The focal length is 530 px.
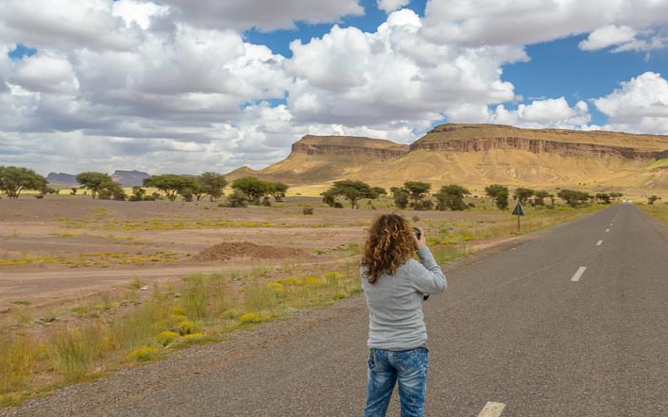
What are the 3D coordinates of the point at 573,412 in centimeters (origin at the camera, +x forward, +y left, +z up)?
(482, -227, -195)

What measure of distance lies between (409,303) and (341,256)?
23.1 meters

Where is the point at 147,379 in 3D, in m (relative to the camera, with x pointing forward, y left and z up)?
(6.81, 2.16, -2.04)

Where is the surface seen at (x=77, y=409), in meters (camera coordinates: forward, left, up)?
(5.90, 2.54, -2.03)

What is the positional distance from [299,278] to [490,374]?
12.3 metres

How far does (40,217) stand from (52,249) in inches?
1088

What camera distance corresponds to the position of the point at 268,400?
5.65 metres

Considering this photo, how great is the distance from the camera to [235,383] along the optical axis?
6338mm

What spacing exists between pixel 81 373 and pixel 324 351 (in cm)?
299

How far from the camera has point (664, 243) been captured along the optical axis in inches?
892

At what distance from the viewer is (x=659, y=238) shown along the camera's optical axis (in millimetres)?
25753

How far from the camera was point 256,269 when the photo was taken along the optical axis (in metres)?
20.0

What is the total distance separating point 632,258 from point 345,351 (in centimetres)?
1384

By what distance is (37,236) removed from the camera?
35.5 metres

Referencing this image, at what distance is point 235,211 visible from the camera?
69.1 m

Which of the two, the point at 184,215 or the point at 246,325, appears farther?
the point at 184,215

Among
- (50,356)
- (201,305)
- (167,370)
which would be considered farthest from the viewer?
(201,305)

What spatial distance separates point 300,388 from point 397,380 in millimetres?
2437

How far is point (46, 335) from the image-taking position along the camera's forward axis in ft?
37.0

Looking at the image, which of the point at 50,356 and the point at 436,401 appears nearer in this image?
the point at 436,401

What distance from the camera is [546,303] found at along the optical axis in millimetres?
10039

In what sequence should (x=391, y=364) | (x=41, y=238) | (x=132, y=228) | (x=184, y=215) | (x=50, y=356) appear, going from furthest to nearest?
(x=184, y=215) → (x=132, y=228) → (x=41, y=238) → (x=50, y=356) → (x=391, y=364)

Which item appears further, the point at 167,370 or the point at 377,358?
the point at 167,370
